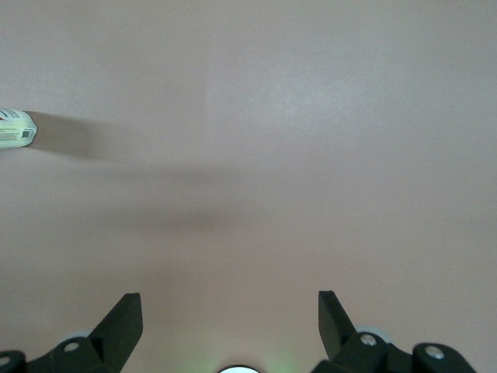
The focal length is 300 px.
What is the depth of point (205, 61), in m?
0.576
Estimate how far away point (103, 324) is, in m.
0.119
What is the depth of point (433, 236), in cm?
64.2
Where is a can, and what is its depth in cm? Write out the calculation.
Location: (16, 127)
Endpoints: (18, 110), (18, 147)
Size in pixels = 147 - 110 = 37 px
Physical size ≈ 6.8 cm
Distance from the camera = focal length · physical size / size in pixels = 300 · 6.8 / 37 = 55.1 cm
